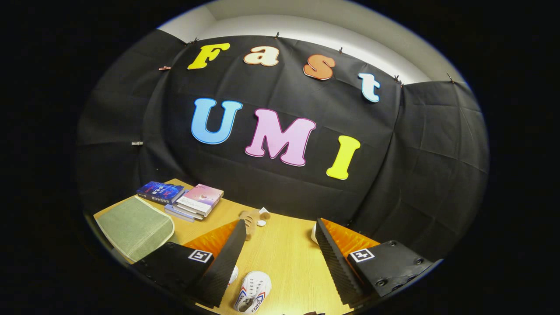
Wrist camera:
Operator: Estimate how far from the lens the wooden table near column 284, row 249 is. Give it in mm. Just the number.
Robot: 486
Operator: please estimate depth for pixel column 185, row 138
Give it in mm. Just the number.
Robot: 811
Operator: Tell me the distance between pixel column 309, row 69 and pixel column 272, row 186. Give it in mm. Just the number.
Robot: 869
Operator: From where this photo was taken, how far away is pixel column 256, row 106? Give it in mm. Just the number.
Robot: 758
